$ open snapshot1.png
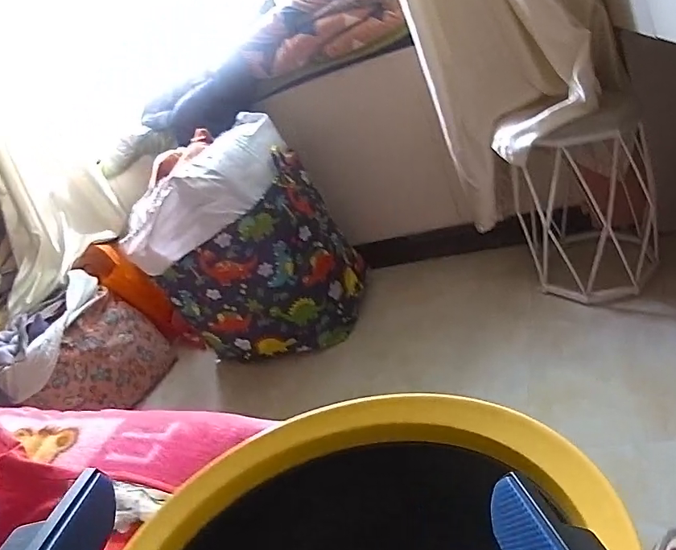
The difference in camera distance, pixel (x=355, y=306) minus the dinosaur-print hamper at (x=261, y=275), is 19 cm.
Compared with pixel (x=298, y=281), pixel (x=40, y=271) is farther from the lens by 33 cm.
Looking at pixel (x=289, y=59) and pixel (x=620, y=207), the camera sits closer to pixel (x=620, y=207).
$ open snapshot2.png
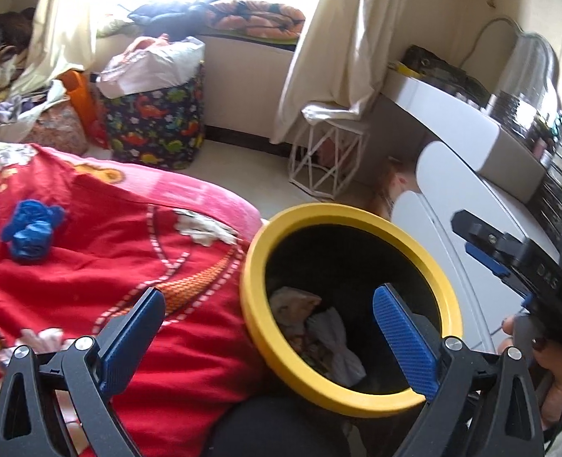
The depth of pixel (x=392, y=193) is 106 cm.
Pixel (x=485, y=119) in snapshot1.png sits 109 cm from the camera.
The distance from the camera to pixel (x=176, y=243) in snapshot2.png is 25 cm.
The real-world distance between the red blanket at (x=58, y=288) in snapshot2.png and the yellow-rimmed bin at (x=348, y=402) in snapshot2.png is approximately 26 cm.
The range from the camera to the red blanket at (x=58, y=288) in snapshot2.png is 16 cm.
